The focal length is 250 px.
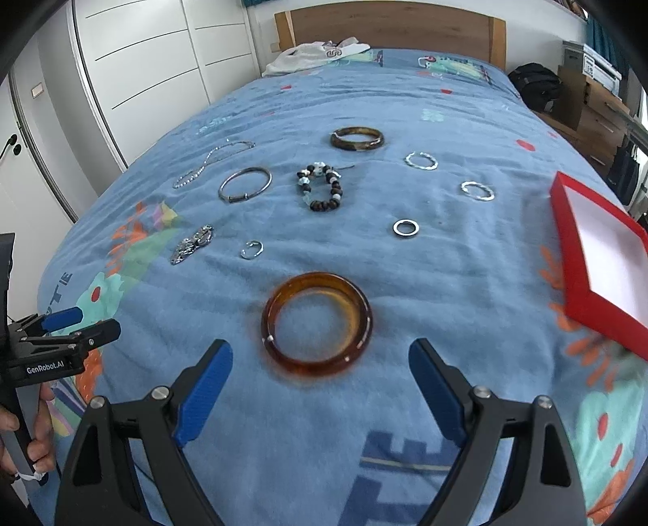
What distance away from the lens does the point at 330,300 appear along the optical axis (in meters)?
0.18

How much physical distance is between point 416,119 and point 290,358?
44.2 cm

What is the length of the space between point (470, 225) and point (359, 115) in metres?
0.33

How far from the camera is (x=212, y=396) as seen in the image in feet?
0.27

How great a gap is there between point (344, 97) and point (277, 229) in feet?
1.53

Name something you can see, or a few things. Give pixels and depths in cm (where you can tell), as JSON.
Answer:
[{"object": "dark bangle", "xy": [357, 139]}, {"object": "amber bangle", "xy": [317, 324]}, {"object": "chain necklace", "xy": [200, 171]}, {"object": "beaded bracelet", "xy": [319, 186]}, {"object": "blue patterned bedspread", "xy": [445, 283], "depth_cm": 16.3}, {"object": "wooden headboard", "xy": [389, 32]}]

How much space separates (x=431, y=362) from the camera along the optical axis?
3.37 inches

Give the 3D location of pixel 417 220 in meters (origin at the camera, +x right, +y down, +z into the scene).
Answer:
(0.085, -0.046, 0.203)

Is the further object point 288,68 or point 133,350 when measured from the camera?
point 288,68

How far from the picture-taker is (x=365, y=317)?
0.16 meters

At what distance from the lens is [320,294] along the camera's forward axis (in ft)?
0.59

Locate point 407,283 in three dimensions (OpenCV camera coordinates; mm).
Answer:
(62, 8, 170)

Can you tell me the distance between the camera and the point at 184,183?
0.33 metres

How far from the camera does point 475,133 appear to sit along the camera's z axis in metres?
0.33

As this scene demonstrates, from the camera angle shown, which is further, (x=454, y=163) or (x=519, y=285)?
(x=454, y=163)

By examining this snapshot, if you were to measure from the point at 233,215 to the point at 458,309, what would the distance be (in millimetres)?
235

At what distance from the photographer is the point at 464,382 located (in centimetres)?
7.2

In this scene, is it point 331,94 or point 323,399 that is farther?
point 331,94
